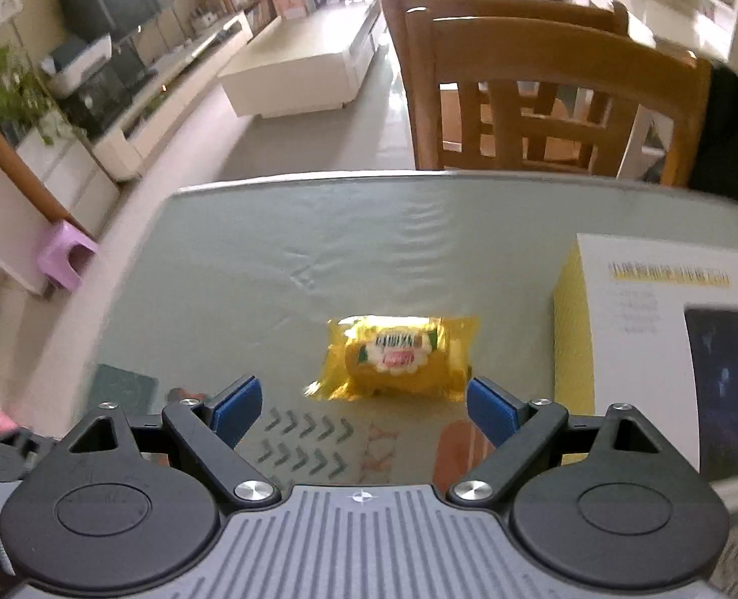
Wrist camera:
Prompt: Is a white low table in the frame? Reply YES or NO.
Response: YES

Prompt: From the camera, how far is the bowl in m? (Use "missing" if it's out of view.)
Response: missing

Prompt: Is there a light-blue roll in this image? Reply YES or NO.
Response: NO

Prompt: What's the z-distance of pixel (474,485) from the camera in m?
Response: 0.06

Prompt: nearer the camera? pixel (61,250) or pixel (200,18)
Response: pixel (61,250)

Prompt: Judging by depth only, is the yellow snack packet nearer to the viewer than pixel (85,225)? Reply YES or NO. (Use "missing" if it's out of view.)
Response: YES

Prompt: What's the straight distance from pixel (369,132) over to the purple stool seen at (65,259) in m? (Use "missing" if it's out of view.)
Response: 1.74

